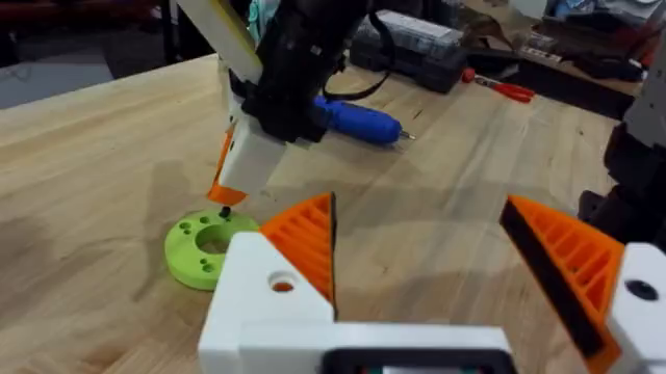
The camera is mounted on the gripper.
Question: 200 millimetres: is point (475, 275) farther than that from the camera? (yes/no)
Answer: yes

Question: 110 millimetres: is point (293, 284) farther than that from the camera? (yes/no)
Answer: yes

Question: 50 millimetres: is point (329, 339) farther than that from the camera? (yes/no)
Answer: yes

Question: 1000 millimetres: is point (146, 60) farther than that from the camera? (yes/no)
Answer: yes

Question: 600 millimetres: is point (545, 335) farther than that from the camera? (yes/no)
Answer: no

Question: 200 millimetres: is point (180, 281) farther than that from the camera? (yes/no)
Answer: yes

